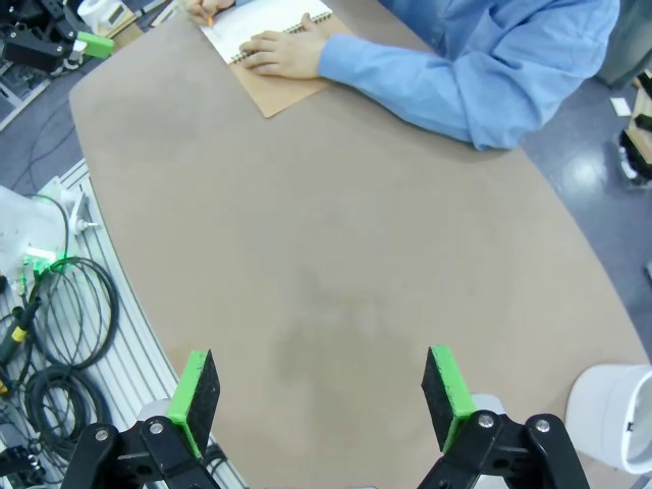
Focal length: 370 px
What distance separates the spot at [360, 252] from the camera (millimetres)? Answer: around 476 millimetres
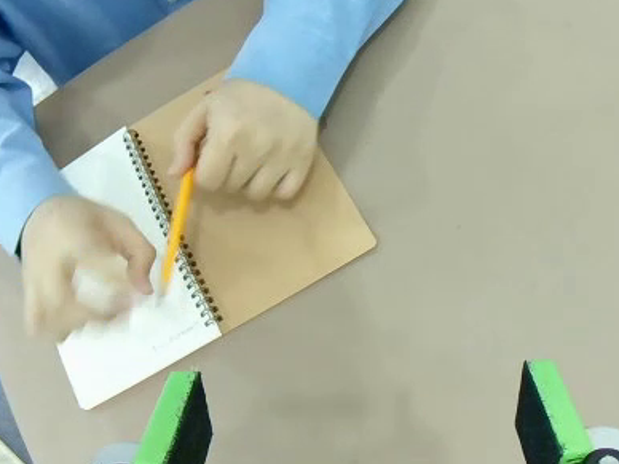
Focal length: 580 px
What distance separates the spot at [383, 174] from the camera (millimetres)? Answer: around 449 millimetres
